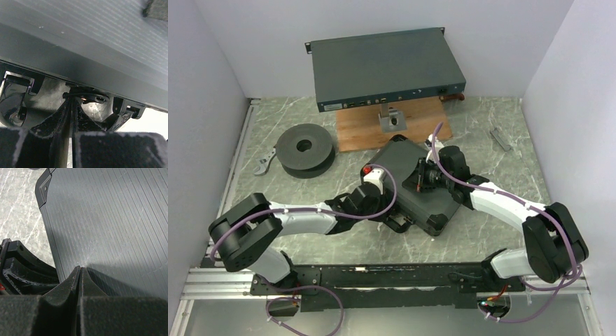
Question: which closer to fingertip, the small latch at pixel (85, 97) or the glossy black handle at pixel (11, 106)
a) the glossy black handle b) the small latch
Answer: b

